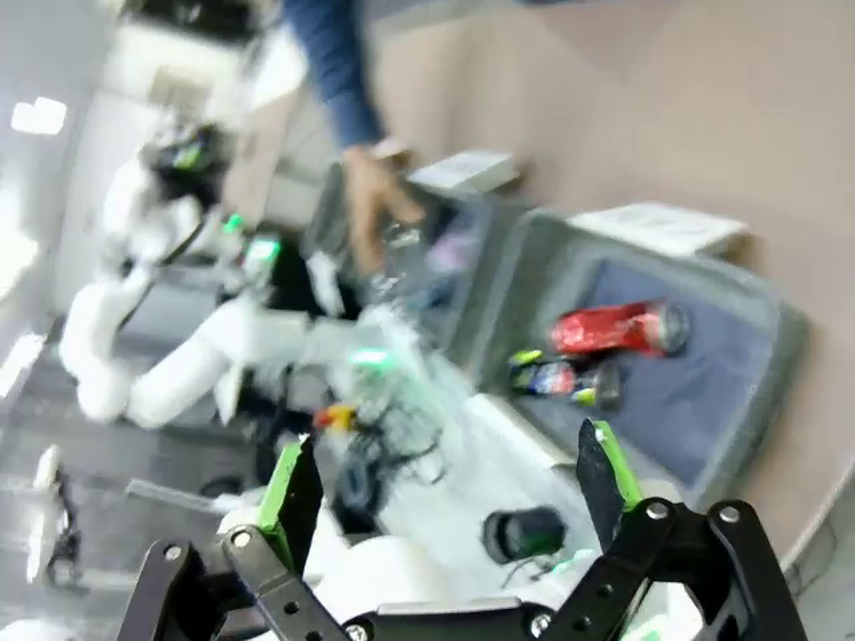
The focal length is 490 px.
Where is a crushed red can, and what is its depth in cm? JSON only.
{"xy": [651, 326], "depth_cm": 41.6}
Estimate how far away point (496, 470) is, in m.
0.798
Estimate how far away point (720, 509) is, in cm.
9.0
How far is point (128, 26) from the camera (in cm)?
377.7
